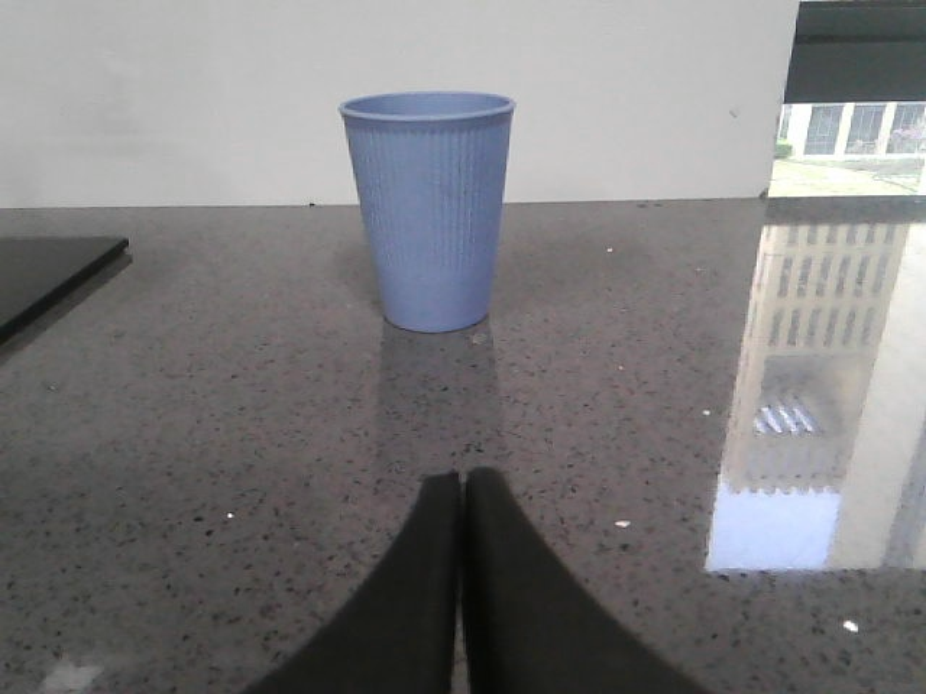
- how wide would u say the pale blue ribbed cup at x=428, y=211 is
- 2.6 inches
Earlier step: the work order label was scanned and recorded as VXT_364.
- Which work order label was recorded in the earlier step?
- The recorded work order label was VXT_364.
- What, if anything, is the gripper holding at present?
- The gripper is not holding anything.
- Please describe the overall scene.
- A blue ribbed cup rests on a dark, speckled, glossy surface in front of a white wall. A flat dark object is partly visible at the left edge, and a bright view of grass and a building appears at the upper right. The dark gripper extends into the scene from the bottom.
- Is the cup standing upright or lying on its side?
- The cup is standing upright.
